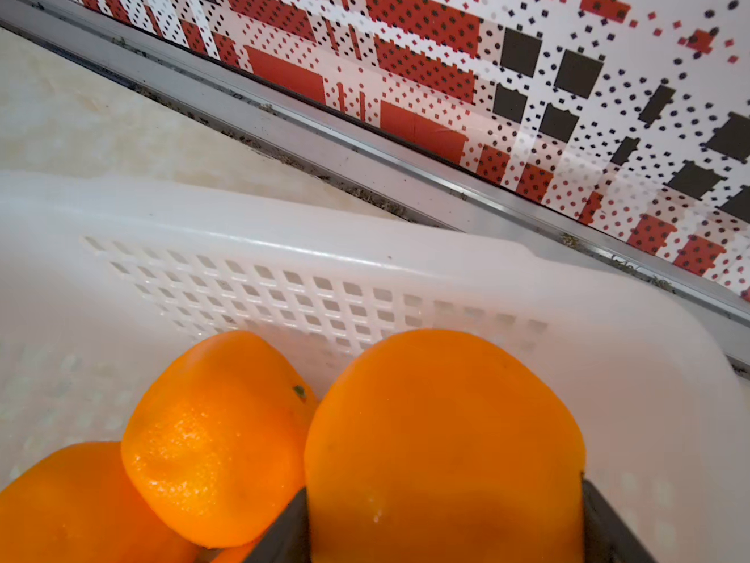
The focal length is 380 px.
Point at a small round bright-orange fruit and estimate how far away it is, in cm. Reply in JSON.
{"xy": [445, 457], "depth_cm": 8.2}
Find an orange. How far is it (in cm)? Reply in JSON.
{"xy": [214, 438], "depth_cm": 13.4}
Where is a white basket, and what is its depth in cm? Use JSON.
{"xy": [55, 284], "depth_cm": 15.7}
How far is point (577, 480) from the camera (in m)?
0.09
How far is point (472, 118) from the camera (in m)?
0.23
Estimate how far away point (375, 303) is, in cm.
14.1
